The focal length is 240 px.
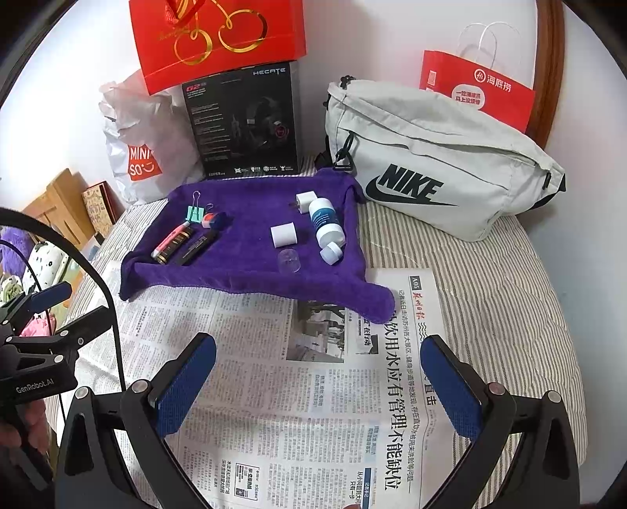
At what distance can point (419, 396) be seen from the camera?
0.198 metres

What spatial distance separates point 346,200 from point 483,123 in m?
0.259

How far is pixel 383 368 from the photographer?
22.4cm

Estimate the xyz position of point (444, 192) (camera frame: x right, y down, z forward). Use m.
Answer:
(0.178, -0.103, 0.293)

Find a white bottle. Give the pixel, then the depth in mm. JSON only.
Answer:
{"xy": [326, 223], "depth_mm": 309}

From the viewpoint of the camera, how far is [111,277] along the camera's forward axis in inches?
12.18

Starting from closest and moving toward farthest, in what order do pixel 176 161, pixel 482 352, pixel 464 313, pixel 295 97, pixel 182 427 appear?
pixel 182 427 < pixel 482 352 < pixel 464 313 < pixel 295 97 < pixel 176 161

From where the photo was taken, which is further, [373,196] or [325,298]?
[373,196]

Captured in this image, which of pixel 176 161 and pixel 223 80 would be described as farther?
pixel 176 161

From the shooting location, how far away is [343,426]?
182mm

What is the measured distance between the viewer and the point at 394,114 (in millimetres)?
297

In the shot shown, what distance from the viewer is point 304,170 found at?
479mm

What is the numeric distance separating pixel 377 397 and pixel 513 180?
12.76 inches

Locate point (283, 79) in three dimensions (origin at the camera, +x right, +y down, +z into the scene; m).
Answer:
(-0.059, -0.312, 0.310)

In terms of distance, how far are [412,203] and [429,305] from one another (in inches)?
6.35

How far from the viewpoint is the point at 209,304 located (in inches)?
11.06

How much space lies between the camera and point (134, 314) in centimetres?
27.0

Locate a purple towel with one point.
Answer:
(243, 269)

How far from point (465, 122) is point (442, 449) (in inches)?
16.74
